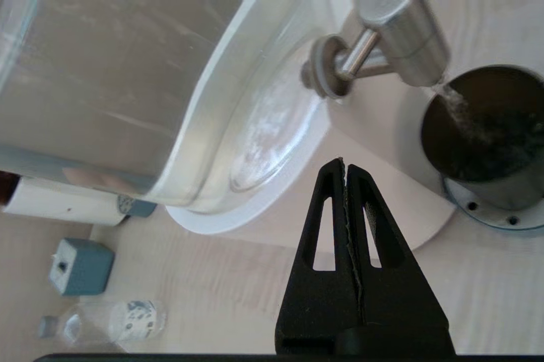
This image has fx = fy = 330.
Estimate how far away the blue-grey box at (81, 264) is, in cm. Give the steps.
Physical size ≈ 13.8 cm
Edge pixels: (74, 295), (88, 240)
Size in pixels = √((88 - 74)² + (295 - 240)²) = 57 px
Depth = focal length × physical size / size in pixels = 330 × 13.8 / 57 = 79.9 cm
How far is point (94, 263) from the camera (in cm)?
79.5
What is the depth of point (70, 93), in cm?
12.4
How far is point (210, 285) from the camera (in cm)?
57.4
